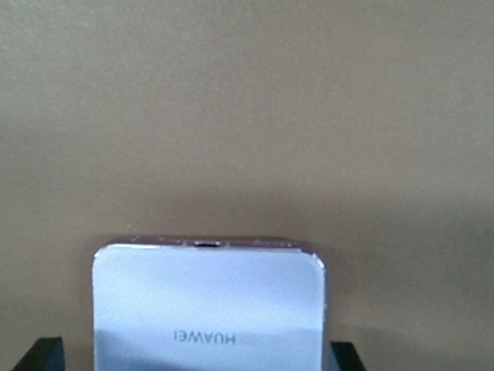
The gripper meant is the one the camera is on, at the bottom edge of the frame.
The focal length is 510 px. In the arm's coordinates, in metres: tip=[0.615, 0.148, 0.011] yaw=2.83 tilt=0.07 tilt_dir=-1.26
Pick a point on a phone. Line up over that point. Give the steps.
Phone: at (209, 324)
Spot straight below the gripper: (200, 359)
Gap right in the image ≈ 0.003 m
Gap up in the image ≈ 0.013 m
Image right, in the arm's axes = (cos(yaw), sin(yaw)) = (cos(2.83), sin(2.83)) = (-0.952, 0.307)
Image up, in the arm's axes = (-sin(yaw), cos(yaw)) = (-0.307, -0.952)
Move = gap right · image right + gap up · image up = 0.003 · (-0.952, 0.307) + 0.013 · (-0.307, -0.952) = (-0.007, -0.011) m
Goal = tip + move = (0.615, 0.148) + (-0.007, -0.011) = (0.608, 0.137) m
Distance to move = √((-0.007)² + (-0.011)²) = 0.013 m
Lined up before the move (within 0.02 m)? 0.013 < 0.02, so yes
